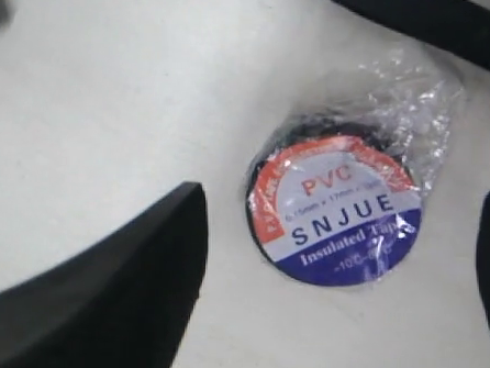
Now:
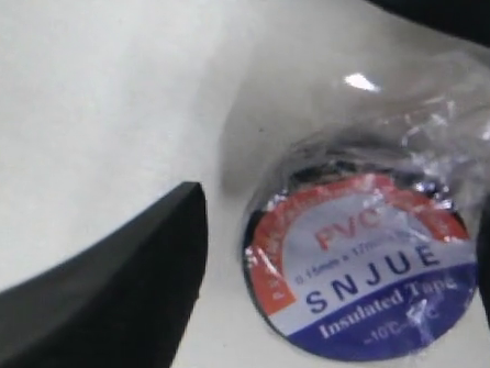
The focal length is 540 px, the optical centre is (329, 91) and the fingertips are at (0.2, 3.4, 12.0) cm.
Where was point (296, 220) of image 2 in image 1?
[289, 169]
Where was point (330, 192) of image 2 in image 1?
[316, 148]
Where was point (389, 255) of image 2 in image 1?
[357, 202]
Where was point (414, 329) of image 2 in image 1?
[373, 260]
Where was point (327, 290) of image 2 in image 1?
[309, 227]
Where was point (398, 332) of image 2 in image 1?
[360, 263]
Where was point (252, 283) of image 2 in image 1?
[252, 219]
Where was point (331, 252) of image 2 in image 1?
[313, 197]
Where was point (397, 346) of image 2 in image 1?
[359, 274]
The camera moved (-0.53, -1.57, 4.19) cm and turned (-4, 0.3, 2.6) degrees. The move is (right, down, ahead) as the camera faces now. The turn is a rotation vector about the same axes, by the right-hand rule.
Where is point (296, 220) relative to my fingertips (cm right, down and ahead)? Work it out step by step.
Same point in image 1: (289, 169)
Lens distortion: small
With the camera's turn undone = (289, 169) rotated by (4, -0.3, -2.6) degrees = (289, 133)
Disparity in y = 133 - 220 = -87 px
Pixels from centre = 133 - 91 = 42 px
Depth = (focal length * move down - pixels from centre * move ahead) / disparity = (540 * (-1.57) - 42 * 4.19) / (-87) = (-847.8 - 175.98) / (-87) = -1023.78 / (-87) = 11.8 cm
Right of the camera = (x - centre x) * depth / focal length = (296 - 329) * 11.8 / 540 = -0.7 cm
Down from the camera = (y - centre y) * depth / focal length = (220 - 91) * 11.8 / 540 = 2.8 cm
From the fingertips = (right, down, depth) - fingertips = (-0.7, 2.8, 11.8) - (0.2, 3.4, 12.0) = (-0.9, -0.6, -0.2) cm
If I closed now, would that point be between the fingertips? yes
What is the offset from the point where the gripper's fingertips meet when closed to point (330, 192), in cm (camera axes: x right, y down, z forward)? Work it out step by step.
Same point in image 1: (316, 148)
Lens distortion: small
With the camera's turn undone = (316, 148) rotated by (4, -0.3, -2.6) degrees = (315, 111)
Disparity in y = 111 - 192 = -81 px
Pixels from centre = 111 - 91 = 20 px
Depth = (focal length * move down - pixels from centre * move ahead) / disparity = (540 * (-1.57) - 20 * 4.19) / (-81) = (-847.8 - 83.8) / (-81) = -931.6 / (-81) = 11.5 cm
Right of the camera = (x - centre x) * depth / focal length = (330 - 329) * 11.5 / 540 = 0.0 cm
Down from the camera = (y - centre y) * depth / focal length = (192 - 91) * 11.5 / 540 = 2.2 cm
From the fingertips = (right, down, depth) - fingertips = (0.0, 2.2, 11.5) - (0.2, 3.4, 12.0) = (-0.2, -1.2, -0.5) cm
If I closed now, would that point be between the fingertips? maybe
